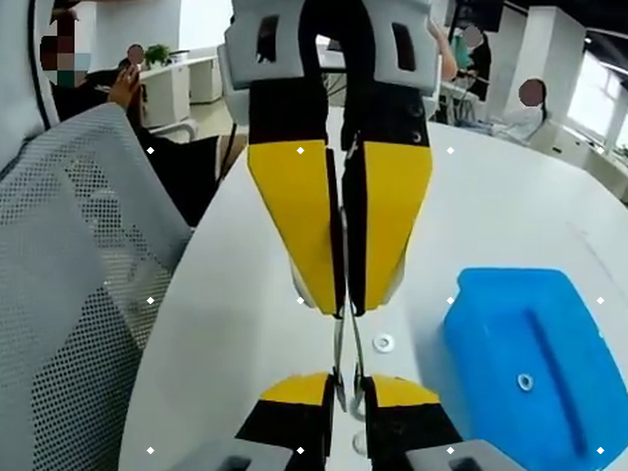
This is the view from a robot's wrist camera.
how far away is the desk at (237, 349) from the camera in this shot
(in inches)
7.0 in.

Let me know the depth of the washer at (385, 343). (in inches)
I'd estimate 7.3 in.

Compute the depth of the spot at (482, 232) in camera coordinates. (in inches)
About 11.9 in from the camera.

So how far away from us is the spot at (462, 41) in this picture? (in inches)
Close to 53.6 in.

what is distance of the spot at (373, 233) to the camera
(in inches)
I'd say 2.8 in.

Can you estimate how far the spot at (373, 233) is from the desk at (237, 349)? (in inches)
The distance is about 5.9 in.

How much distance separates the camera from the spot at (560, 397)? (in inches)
The camera is 5.1 in from the spot at (560, 397).

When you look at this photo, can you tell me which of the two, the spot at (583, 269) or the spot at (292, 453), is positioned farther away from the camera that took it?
Probably the spot at (583, 269).

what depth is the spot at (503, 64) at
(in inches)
It's roughly 116.2 in from the lens.

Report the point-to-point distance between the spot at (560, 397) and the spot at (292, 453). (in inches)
9.0 in or so.

